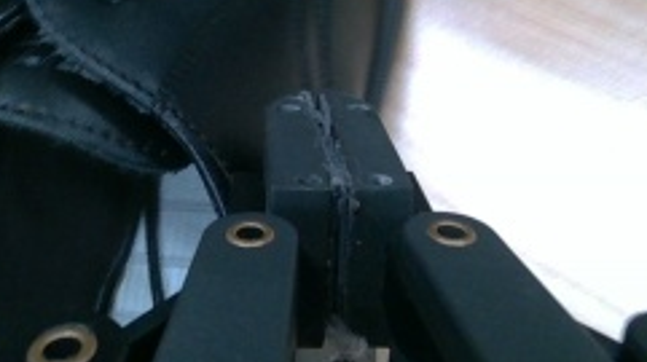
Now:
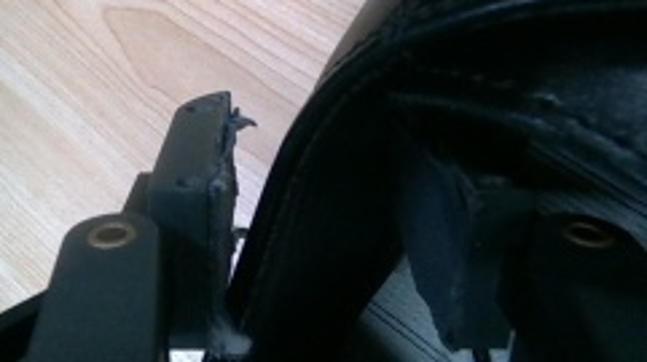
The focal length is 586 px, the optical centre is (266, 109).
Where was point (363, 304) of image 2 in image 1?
hidden
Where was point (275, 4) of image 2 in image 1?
hidden
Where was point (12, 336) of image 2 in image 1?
on the gripper
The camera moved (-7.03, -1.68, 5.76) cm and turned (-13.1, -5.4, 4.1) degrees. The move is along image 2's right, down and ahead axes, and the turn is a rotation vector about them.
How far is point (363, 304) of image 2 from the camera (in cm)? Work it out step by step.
In image 1: hidden, so can't triangulate
Estimated depth ≈ 15.0 cm
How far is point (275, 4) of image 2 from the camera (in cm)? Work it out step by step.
In image 1: hidden, so can't triangulate
Estimated depth ≈ 17.5 cm
